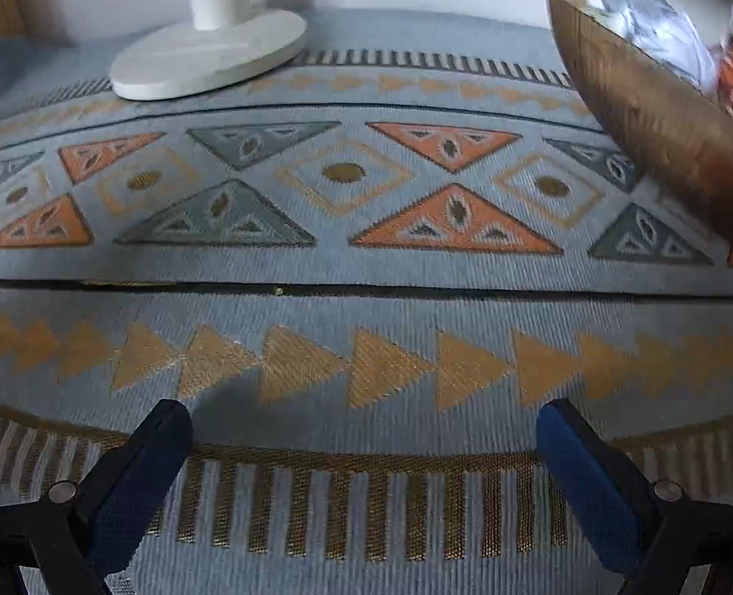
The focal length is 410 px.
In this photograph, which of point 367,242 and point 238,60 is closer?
point 367,242

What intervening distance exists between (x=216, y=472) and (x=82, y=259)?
11.9cm

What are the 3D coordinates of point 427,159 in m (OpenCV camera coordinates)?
(0.030, -0.067, 0.191)

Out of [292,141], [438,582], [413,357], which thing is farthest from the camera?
[292,141]

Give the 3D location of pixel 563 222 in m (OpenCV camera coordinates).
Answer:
(0.089, -0.032, 0.168)

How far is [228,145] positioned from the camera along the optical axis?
7.84 inches

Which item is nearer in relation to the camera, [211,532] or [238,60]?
[211,532]

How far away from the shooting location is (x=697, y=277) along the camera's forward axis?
150 millimetres

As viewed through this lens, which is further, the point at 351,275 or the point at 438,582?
the point at 351,275

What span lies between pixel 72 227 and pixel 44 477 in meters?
0.125

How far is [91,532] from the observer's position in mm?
55

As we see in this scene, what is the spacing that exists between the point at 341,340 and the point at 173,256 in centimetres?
8.0

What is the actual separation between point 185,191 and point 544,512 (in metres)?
0.195

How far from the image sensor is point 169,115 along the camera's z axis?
22.3 cm

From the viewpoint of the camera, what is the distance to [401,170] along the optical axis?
0.186 metres

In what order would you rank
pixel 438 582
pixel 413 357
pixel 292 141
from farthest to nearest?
pixel 292 141 → pixel 413 357 → pixel 438 582

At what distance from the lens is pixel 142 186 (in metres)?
0.182

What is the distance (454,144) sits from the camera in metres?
0.200

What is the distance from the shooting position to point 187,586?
8.5cm

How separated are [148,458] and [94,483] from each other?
18 millimetres

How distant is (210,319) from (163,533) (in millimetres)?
75

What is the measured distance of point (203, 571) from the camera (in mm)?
89

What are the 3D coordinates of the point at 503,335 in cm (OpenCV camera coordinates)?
(4.7, 1.3, 13.5)
